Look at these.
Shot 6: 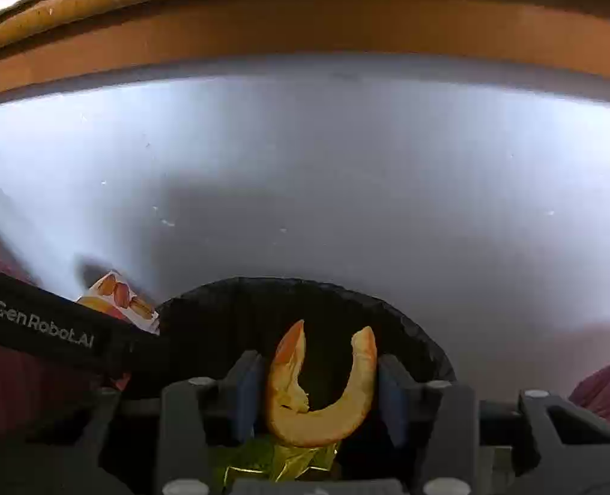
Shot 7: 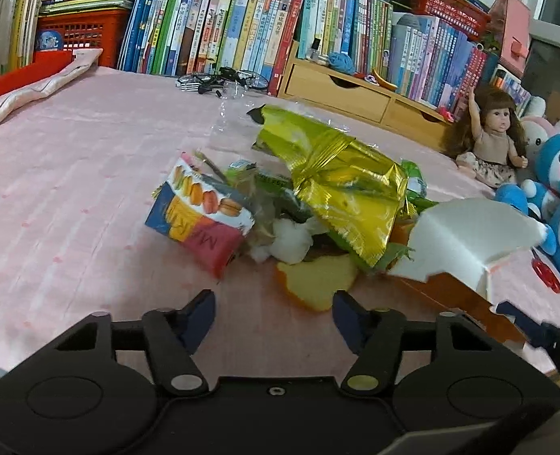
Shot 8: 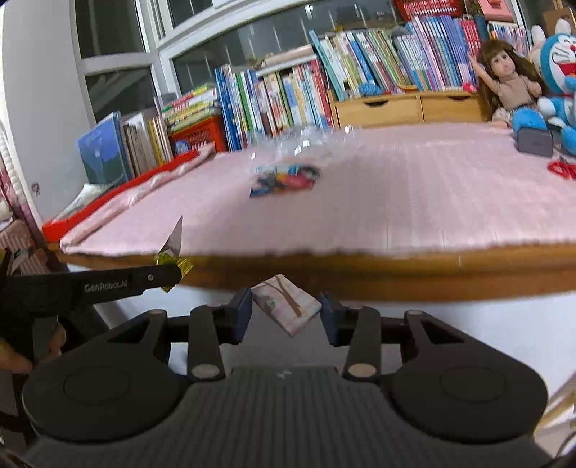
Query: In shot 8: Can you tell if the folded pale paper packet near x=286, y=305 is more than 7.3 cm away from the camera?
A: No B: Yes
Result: B
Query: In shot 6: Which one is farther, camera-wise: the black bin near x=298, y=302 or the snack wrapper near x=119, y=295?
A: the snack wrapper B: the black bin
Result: B
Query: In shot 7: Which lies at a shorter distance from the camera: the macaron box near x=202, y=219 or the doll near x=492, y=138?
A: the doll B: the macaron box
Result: B
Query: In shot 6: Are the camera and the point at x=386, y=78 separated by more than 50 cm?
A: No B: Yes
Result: A
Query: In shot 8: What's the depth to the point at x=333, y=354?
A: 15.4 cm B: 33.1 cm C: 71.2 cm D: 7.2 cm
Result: B
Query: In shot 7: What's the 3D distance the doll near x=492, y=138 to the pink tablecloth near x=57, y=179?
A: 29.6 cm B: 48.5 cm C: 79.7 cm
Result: C
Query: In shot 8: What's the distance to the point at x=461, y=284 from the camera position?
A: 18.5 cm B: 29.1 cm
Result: A
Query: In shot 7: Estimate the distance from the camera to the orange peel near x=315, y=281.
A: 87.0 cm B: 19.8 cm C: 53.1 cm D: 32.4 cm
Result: B
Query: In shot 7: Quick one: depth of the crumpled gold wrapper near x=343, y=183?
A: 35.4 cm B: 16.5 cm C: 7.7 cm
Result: B
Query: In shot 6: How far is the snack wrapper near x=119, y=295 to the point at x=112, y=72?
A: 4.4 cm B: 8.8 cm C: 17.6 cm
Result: C
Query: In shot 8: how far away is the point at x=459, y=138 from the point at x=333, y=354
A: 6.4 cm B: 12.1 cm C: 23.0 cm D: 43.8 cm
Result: D
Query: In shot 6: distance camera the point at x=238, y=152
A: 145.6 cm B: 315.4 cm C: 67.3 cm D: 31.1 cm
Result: D
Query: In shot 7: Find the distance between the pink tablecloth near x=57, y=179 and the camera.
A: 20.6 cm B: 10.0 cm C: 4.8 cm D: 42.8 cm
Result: A
